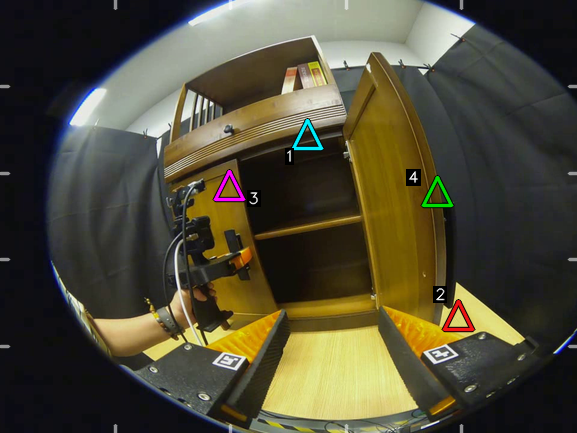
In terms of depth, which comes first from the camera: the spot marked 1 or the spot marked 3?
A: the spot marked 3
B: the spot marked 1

B

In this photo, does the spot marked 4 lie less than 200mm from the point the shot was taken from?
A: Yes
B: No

A

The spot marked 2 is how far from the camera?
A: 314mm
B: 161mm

A

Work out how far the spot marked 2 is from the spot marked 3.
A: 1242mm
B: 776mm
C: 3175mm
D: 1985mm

B

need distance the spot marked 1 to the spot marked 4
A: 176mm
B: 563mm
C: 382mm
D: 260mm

C

